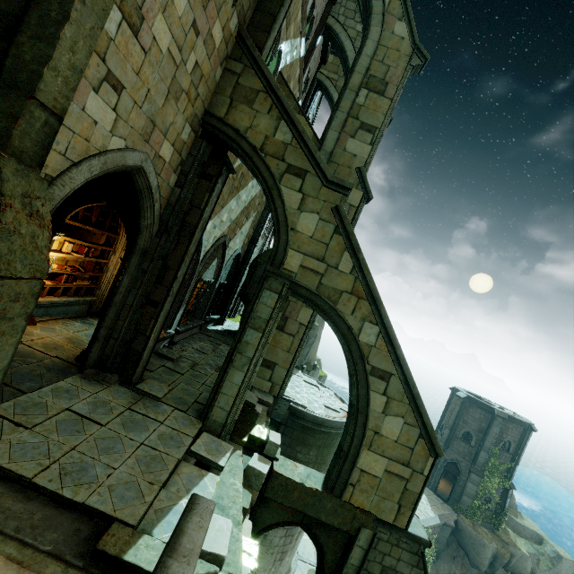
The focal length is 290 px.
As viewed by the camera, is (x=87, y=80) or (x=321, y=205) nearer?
(x=87, y=80)

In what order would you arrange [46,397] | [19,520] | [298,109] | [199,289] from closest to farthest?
[19,520], [46,397], [298,109], [199,289]

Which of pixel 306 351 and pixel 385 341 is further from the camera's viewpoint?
pixel 306 351

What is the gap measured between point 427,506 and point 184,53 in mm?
33282

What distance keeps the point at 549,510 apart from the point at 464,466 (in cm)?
6133

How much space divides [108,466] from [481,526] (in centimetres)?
3222

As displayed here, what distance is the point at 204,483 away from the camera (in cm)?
584

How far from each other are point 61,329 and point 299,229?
8.82 m

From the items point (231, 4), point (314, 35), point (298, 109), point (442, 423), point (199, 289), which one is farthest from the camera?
point (442, 423)

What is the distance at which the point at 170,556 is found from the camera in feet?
9.64

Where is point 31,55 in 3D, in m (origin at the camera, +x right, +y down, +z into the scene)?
(-3.40, -3.09, 3.82)

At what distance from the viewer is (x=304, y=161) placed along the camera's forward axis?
7.84 metres

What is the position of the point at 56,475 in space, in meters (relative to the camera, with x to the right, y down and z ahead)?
(-3.73, 3.05, 4.64)

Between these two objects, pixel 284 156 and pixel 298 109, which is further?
pixel 298 109

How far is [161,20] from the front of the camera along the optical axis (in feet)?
17.2

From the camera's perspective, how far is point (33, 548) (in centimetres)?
367

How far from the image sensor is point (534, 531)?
1086 inches

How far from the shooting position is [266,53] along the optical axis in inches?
332

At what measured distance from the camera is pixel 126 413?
6898 mm

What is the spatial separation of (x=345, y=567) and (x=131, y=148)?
37.5 ft

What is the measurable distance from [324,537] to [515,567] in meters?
29.4

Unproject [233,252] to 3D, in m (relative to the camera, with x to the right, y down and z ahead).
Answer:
(-3.24, -2.10, 17.44)

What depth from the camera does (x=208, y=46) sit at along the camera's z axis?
22.5ft
